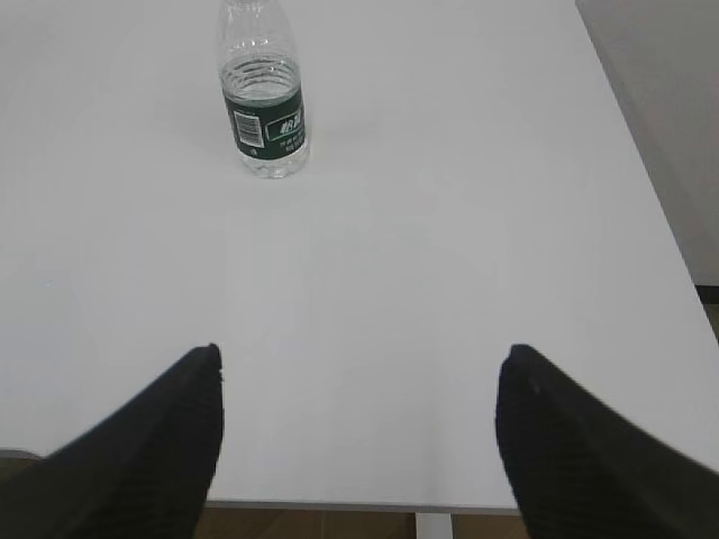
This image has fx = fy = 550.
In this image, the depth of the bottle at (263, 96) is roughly 15.6 in.
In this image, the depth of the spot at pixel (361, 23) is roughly 23.5 in.
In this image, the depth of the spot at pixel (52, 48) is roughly 21.6 in.
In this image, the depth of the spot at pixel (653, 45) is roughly 28.5 in.
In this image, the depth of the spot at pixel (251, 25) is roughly 14.7 in.
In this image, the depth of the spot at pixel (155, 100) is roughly 20.1 in.
